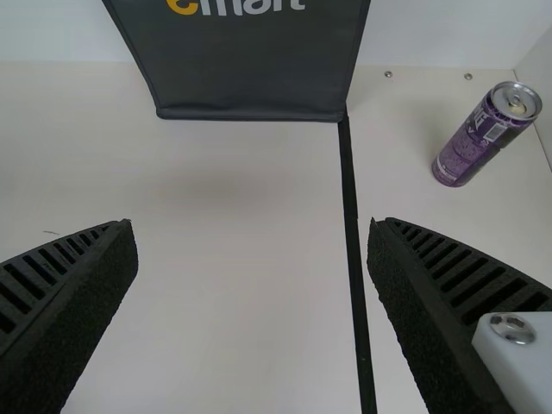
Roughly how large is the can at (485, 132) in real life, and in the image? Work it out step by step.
True span ≈ 15.7 cm
Opposite edges: (438, 180), (530, 88)
Apparent span = √((530 − 438)² + (180 − 88)²) = 130 px
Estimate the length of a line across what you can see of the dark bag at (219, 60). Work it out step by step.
True span ≈ 29.0 cm
Opposite edges: (136, 60), (354, 60)
Apparent span = 354 − 136 = 218 px
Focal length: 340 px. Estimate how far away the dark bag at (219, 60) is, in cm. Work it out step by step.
Distance from the camera = focal length × true span ÷ apparent span = 340 × 29.0 ÷ 218 = 45.2 cm
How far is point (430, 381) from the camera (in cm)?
7.2
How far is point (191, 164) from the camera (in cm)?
50.5
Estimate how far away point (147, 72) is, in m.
0.466
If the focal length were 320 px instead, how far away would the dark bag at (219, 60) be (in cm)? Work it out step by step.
Distance from the camera = focal length × true span ÷ apparent span = 320 × 29.0 ÷ 218 = 42.6 cm
